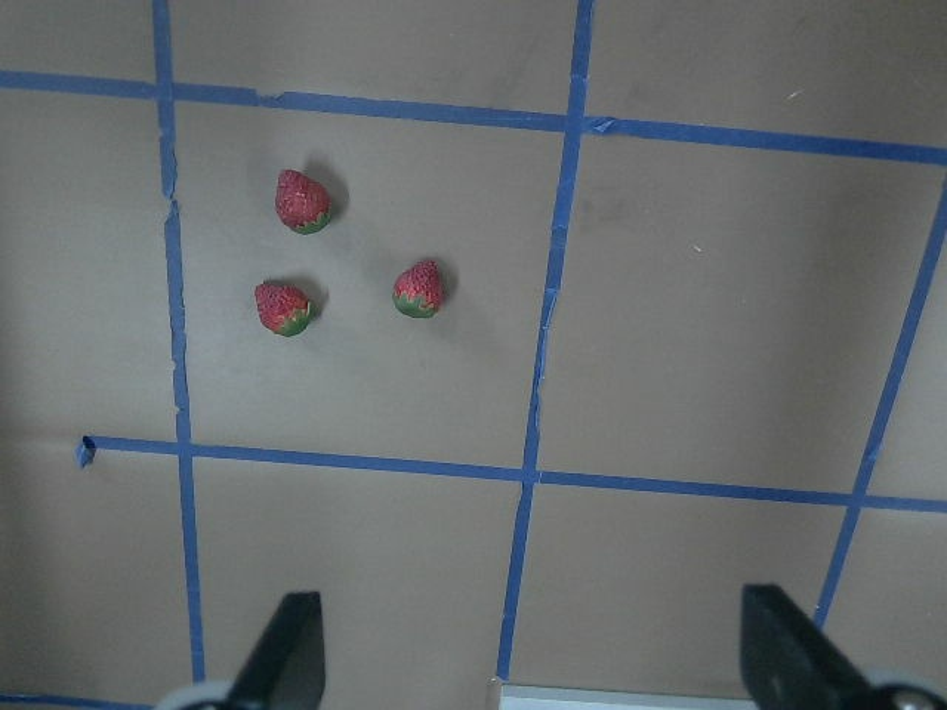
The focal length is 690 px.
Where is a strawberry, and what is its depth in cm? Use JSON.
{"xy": [304, 203], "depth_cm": 39.5}
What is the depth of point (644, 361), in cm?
45.5
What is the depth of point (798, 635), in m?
0.12
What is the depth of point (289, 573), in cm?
51.2
